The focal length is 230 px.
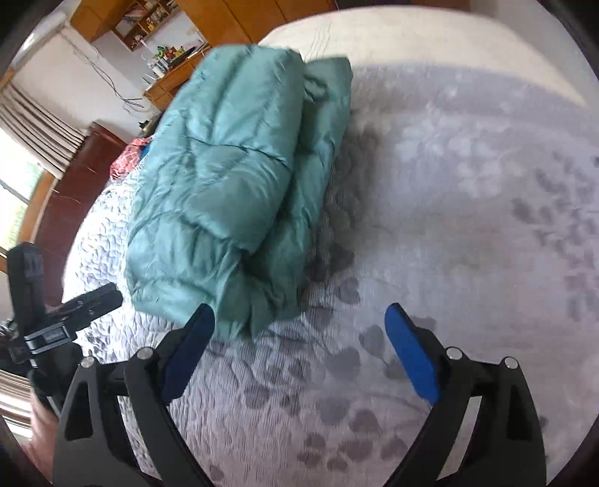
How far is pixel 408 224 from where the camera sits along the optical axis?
0.201m

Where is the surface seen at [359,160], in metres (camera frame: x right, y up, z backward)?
(0.068, 0.098, -0.246)

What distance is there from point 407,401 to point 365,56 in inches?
20.75

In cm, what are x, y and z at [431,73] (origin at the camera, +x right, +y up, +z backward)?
(21.2, 27.9, -24.9)

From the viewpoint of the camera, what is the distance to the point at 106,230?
0.375 meters

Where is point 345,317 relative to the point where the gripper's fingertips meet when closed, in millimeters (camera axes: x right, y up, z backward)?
(40, -28, -70)

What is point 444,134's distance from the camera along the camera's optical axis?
0.208 metres

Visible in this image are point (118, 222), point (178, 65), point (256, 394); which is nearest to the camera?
point (256, 394)

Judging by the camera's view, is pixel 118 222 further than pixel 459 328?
Yes

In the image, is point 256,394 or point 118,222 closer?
point 256,394

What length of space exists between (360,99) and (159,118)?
2644 millimetres

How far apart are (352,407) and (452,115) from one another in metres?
0.345

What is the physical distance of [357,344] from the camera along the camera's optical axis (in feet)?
0.611

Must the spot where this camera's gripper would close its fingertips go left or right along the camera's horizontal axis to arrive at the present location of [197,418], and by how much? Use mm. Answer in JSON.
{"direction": "left", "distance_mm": 130}

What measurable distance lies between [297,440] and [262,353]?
0.100m

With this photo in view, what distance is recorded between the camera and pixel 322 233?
235 millimetres

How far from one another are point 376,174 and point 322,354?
190mm

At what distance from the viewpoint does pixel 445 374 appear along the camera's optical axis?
0.205ft

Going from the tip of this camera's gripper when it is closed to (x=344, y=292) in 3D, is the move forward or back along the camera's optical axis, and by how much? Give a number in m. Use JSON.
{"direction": "forward", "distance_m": 0.077}

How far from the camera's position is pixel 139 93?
1816 mm

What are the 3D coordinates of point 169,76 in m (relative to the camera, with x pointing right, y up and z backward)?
(-1.459, 1.883, -1.733)

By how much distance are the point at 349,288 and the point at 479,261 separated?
127mm

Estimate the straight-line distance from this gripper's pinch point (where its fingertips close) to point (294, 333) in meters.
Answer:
0.094

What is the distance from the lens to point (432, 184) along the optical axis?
0.660 ft

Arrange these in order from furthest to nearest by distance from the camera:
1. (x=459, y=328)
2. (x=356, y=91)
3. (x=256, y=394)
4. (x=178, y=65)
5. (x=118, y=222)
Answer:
1. (x=178, y=65)
2. (x=118, y=222)
3. (x=356, y=91)
4. (x=256, y=394)
5. (x=459, y=328)

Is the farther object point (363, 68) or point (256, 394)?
point (363, 68)

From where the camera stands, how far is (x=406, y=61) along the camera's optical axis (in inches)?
10.96
